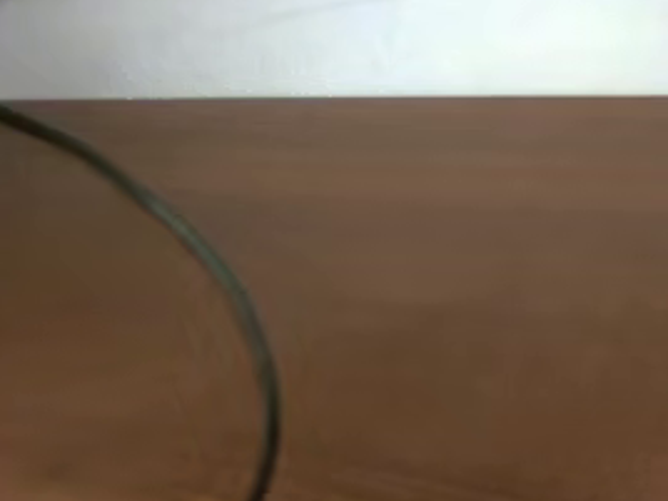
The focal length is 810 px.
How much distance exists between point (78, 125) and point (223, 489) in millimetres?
532

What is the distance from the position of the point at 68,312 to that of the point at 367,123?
28.5cm

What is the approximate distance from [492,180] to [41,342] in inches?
13.45

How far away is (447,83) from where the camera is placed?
0.716 m

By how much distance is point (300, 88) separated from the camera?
79.6 cm

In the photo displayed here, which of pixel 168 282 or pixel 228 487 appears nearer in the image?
pixel 228 487

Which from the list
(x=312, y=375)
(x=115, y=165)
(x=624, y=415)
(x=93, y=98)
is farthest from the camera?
(x=93, y=98)

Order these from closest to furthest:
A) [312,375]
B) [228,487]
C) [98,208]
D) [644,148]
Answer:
[228,487] → [312,375] → [644,148] → [98,208]

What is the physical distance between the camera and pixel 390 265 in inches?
22.11

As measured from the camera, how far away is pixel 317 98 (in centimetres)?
78.4

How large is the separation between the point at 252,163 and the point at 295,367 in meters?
0.261

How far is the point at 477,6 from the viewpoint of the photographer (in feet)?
2.142

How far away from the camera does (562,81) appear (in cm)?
66.2

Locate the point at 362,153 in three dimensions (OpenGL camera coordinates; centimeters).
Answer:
(2.7, 8.1, -68.5)

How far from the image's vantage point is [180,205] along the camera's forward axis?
2.305ft

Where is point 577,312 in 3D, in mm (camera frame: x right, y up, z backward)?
(148, -38, -474)

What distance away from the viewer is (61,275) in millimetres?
673

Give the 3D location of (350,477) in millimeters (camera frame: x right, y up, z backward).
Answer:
(10, -121, -436)

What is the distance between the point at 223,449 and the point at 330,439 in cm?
6.4

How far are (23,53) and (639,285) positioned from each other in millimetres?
721

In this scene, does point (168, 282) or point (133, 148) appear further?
point (133, 148)

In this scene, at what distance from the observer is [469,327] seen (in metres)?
0.493
